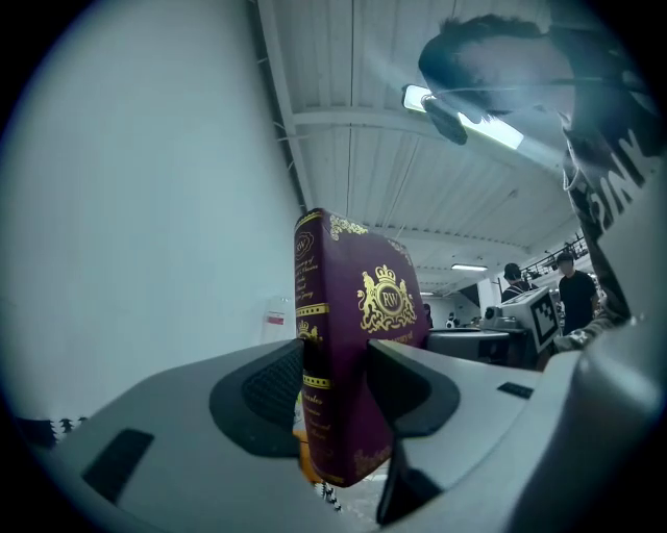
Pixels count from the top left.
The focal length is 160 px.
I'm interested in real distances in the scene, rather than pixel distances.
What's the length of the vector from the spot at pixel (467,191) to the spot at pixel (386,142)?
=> 4.4 ft.
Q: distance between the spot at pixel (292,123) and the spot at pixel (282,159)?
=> 1.3 ft.
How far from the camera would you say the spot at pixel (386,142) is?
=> 4.2 ft.
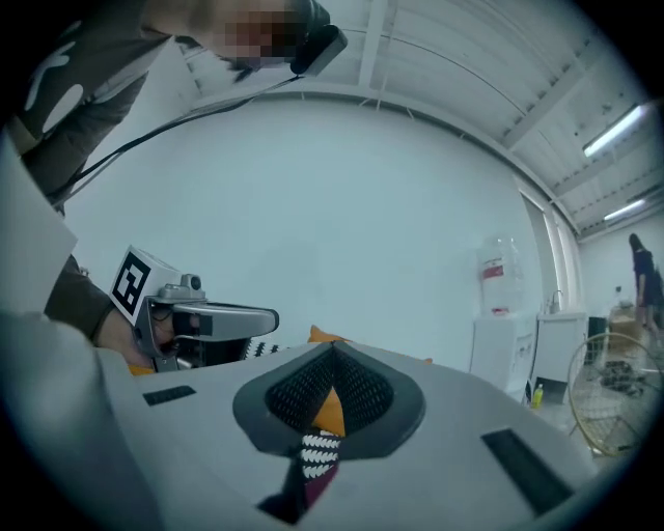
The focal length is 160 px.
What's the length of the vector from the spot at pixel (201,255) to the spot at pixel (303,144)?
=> 3.2 ft.
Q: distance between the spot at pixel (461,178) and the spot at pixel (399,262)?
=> 3.3 ft.
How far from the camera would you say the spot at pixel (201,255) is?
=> 2.3 ft.
